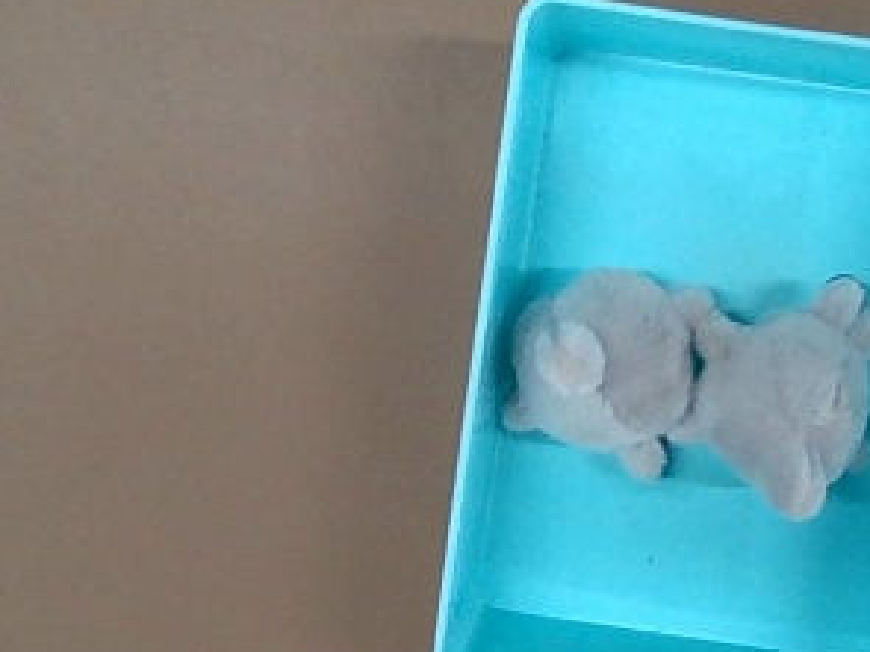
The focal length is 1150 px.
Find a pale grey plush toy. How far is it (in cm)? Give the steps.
Pixel: (783, 390)
Edge pixels: (702, 372), (869, 409)
Size in pixels = sqrt((869 - 702)**2 + (409 - 372)**2) = 171 px
Real size ~ 8.2 cm
Depth = focal length * real size / size in pixels = 1150 * 8.2 / 171 = 55.1 cm
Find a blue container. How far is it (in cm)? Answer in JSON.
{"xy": [741, 160], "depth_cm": 58.8}
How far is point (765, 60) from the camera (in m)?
0.54
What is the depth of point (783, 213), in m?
0.59
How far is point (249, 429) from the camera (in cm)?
61.7
